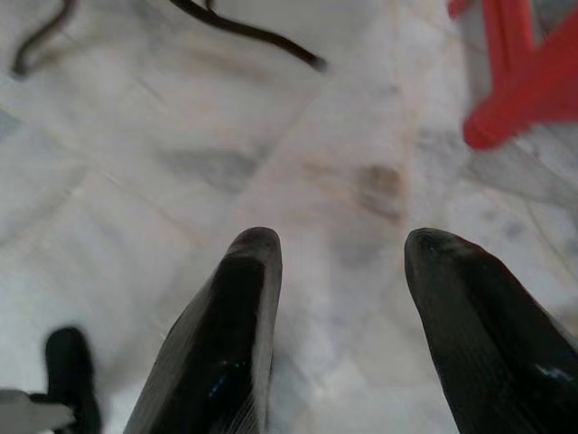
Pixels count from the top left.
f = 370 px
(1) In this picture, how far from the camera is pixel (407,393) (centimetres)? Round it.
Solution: approx. 63 cm
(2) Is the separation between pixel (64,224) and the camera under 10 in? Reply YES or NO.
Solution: NO
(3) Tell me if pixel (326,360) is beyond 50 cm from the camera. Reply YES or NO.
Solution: YES
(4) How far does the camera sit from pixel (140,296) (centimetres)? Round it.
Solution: approx. 66 cm
